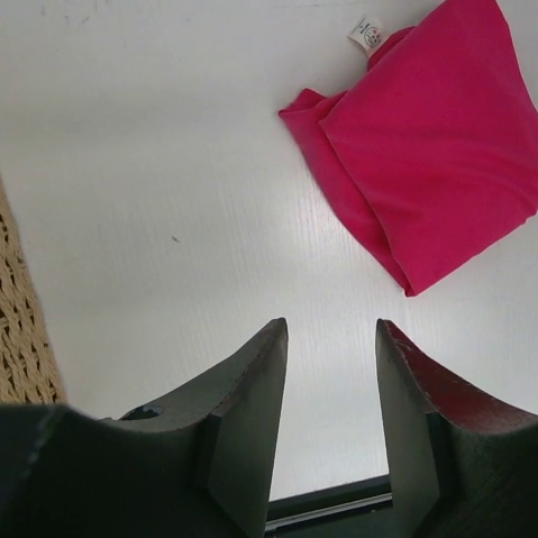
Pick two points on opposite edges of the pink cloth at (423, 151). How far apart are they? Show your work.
Real span ≈ 17.8 cm
Endpoints: (334, 208), (525, 88)
Span in the image = √((525 − 334)² + (208 − 88)²) = 226 px
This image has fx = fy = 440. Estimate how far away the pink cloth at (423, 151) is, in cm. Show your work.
Depth = focal length × real span ÷ span in the image = 440 × 17.8 ÷ 226 = 34.7 cm
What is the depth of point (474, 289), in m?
0.431
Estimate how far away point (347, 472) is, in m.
0.445
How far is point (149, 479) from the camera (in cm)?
4.9
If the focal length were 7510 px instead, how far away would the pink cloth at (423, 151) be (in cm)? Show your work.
Depth = focal length × real span ÷ span in the image = 7510 × 17.8 ÷ 226 = 591.5 cm
